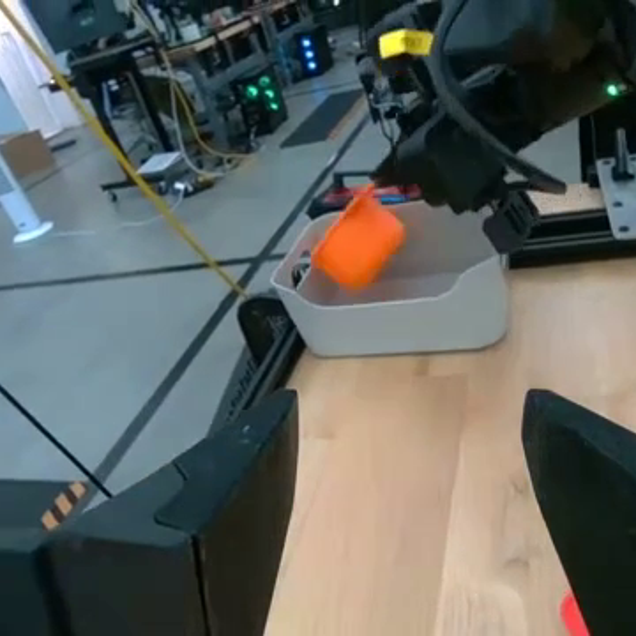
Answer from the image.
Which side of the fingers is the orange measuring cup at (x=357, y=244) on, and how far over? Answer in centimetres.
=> 1.2 cm to the left
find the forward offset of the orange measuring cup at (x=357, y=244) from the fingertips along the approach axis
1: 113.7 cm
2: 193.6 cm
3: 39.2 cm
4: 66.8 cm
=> 3
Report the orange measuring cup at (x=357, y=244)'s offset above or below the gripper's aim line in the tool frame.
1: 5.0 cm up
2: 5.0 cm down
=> 2
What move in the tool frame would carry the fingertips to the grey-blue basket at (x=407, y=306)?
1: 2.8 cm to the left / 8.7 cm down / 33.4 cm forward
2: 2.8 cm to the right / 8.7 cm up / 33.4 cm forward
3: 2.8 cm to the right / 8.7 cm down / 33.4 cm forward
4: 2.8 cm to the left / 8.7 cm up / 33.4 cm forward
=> 3
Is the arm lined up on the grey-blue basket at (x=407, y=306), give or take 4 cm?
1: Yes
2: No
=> 2
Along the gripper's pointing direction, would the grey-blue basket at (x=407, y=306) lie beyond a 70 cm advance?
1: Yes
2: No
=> 2
